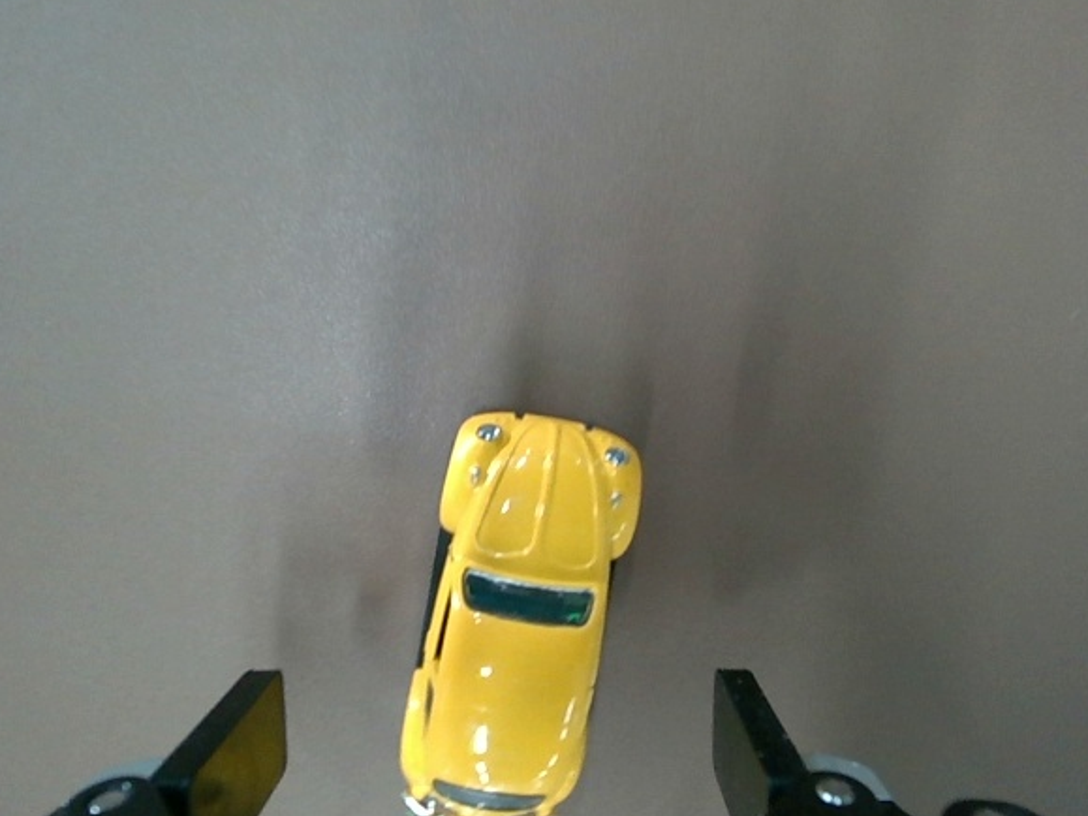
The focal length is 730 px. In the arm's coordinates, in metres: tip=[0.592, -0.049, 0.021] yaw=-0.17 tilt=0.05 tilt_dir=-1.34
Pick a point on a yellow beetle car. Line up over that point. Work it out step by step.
Yellow beetle car: at (521, 645)
Going straight down, the gripper lands at: (501, 684)
Error right in the image ≈ 0.005 m
Error up in the image ≈ 0.008 m
Image right, in the arm's axes = (cos(yaw), sin(yaw)) = (cos(-0.17), sin(-0.17)) = (0.986, -0.169)
Image up, in the arm's axes = (-sin(yaw), cos(yaw)) = (0.169, 0.986)
Move = error right · image right + error up · image up = 0.005 · (0.986, -0.169) + 0.008 · (0.169, 0.986) = (0.006, 0.007) m
New position = tip + move = (0.592, -0.049) + (0.006, 0.007) = (0.598, -0.042) m
Length of the move = √(0.006² + 0.007²) = 0.009 m
Lined up to begin with (within 0.02 m)? 0.009 < 0.02, so yes
